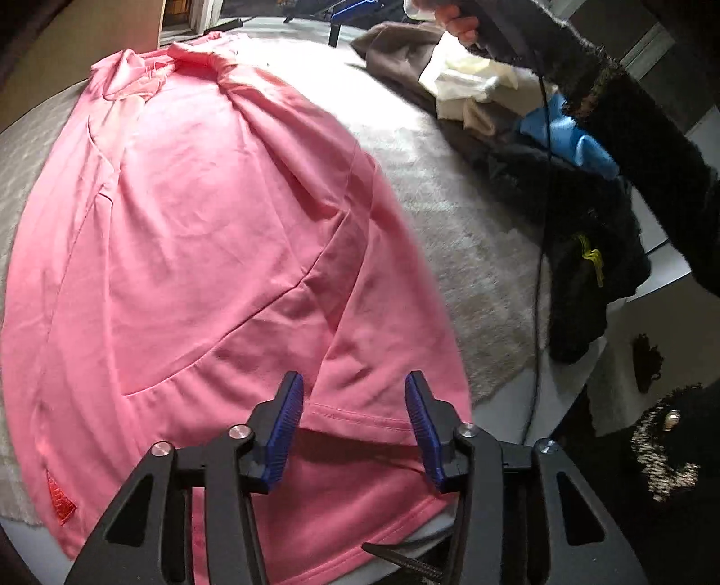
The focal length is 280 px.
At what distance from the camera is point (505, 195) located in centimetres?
26.0

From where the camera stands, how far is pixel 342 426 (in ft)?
0.40

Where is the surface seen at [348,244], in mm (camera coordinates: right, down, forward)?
(-5, -35, 160)

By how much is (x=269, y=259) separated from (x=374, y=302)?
6.2cm

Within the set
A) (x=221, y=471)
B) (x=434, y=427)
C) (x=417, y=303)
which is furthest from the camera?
(x=417, y=303)

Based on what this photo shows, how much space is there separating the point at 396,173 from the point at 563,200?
210 millimetres

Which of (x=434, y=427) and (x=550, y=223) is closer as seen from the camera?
(x=434, y=427)

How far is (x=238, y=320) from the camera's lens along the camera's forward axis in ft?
0.41

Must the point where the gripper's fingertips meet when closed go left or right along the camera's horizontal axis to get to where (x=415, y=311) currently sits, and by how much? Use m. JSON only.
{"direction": "right", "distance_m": 0.035}

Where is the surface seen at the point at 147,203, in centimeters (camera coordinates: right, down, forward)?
(-12.7, -6.0, 12.4)

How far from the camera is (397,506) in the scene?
0.12m

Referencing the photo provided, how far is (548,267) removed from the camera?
254mm

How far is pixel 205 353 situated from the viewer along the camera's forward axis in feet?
0.37

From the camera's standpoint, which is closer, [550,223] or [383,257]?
[383,257]

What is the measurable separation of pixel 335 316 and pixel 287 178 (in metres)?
0.10

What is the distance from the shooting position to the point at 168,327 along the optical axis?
109 mm

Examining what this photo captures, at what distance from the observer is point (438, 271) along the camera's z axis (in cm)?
19.0

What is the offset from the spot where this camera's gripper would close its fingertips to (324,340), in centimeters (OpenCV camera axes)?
(-1.6, -1.6, 0.9)

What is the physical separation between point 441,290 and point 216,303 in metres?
0.14

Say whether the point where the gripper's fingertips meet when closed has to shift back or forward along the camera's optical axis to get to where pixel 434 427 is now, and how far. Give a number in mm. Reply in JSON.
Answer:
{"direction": "back", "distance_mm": 51}

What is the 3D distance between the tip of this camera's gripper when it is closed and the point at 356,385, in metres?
0.007

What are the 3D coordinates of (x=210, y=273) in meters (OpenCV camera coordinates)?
(-0.074, -0.015, 0.126)

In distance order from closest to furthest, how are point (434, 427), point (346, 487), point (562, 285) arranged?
point (434, 427) < point (346, 487) < point (562, 285)

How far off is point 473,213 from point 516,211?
8.7 cm

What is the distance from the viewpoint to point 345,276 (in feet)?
0.51

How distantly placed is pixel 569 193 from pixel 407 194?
21.0 centimetres

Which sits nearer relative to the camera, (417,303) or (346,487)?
(346,487)
